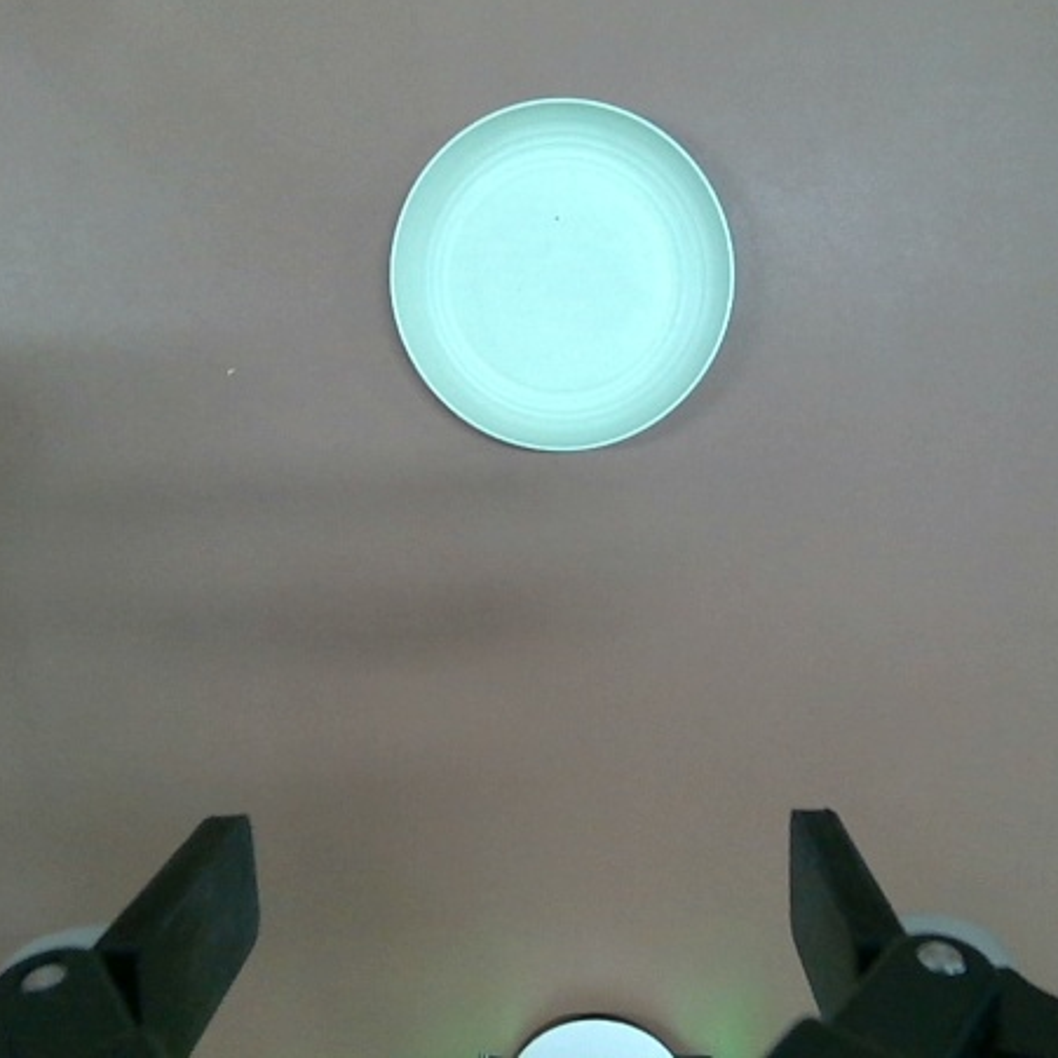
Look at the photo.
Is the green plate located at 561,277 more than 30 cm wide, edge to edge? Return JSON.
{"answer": false}
